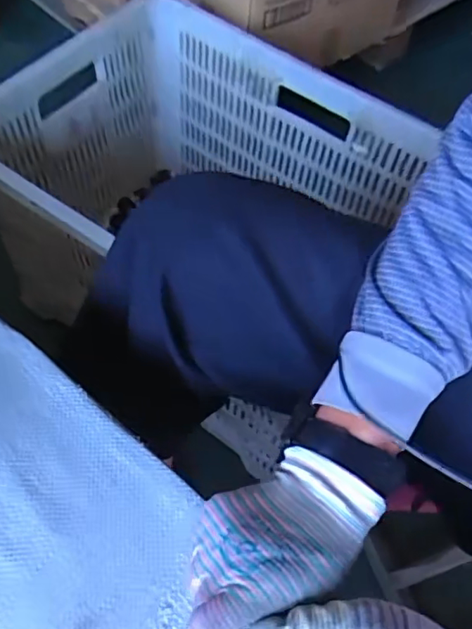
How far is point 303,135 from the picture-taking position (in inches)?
37.08

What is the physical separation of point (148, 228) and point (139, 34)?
0.649 metres

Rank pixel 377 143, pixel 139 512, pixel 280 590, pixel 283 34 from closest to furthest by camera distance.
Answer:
pixel 280 590, pixel 139 512, pixel 377 143, pixel 283 34

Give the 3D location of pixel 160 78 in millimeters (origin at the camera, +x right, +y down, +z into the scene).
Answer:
(-133, -390, 1046)

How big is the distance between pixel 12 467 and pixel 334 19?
1053 mm

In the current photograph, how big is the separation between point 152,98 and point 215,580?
0.952 metres

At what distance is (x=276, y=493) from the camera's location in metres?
0.317

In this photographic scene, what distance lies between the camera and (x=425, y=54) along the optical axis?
1.580 meters

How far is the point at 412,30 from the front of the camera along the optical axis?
150.5 cm

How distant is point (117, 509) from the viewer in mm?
357

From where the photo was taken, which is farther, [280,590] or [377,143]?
[377,143]

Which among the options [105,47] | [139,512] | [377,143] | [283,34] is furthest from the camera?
[283,34]

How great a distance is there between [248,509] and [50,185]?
750mm

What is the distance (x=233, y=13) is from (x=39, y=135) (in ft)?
1.735

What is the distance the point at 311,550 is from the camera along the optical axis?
0.926ft

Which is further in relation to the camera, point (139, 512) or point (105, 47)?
point (105, 47)

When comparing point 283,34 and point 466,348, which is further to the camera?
point 283,34

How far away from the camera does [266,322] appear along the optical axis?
1.412ft

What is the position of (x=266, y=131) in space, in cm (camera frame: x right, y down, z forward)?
(4.8, -28.7, 99.3)

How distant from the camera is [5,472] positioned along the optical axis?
0.364 m

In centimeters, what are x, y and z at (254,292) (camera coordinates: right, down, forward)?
(1.3, -1.2, 42.1)

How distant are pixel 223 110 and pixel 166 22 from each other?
0.151 metres

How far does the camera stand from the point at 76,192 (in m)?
0.982
